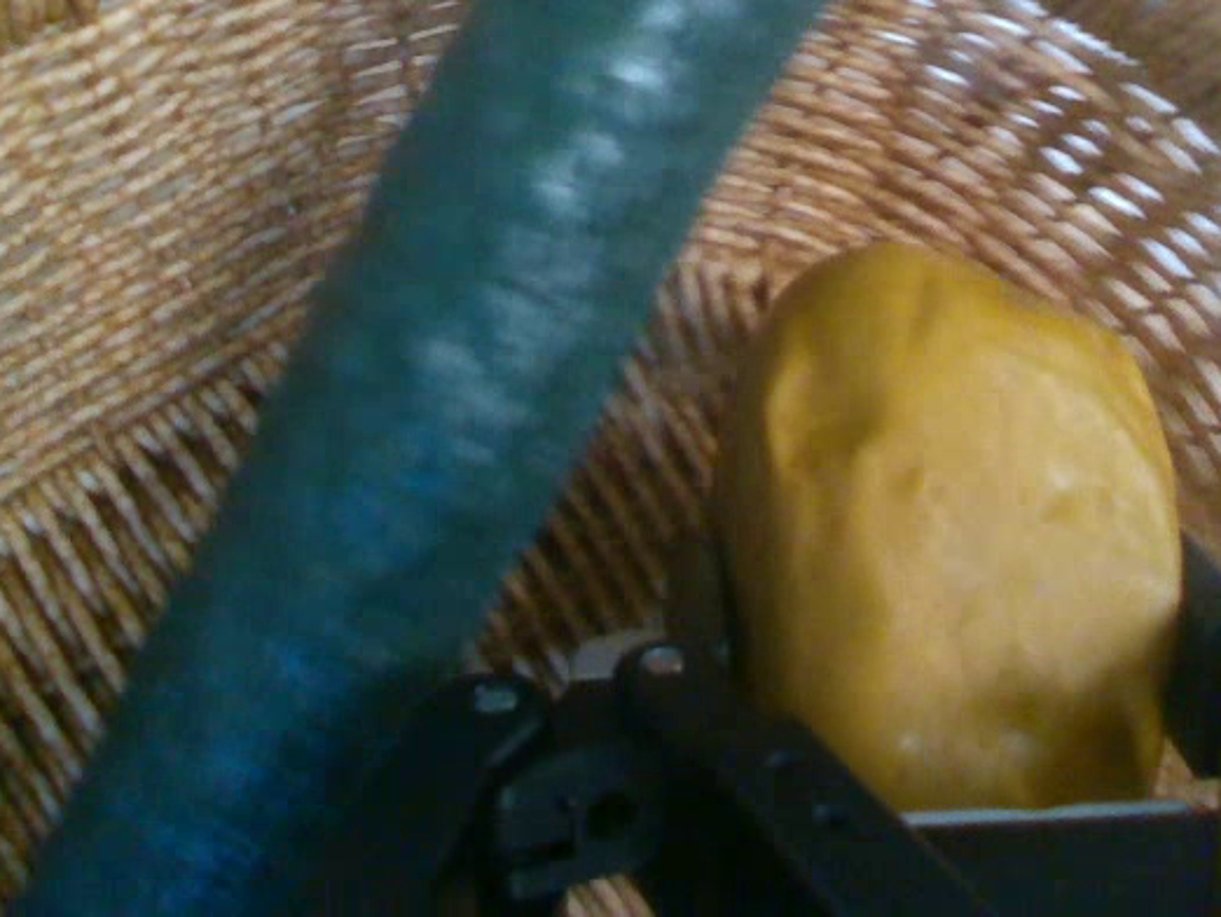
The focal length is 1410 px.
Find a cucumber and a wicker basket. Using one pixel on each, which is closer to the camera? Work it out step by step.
Cucumber: pixel (499, 356), depth ≈ 15.1 cm
Wicker basket: pixel (125, 218), depth ≈ 20.7 cm
Compare the depths: 15.1 < 20.7
Closer to the camera: cucumber
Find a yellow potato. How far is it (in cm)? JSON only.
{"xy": [953, 520], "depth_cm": 14.8}
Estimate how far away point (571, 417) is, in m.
0.16
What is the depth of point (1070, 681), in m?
0.14
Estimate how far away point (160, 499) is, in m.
0.22
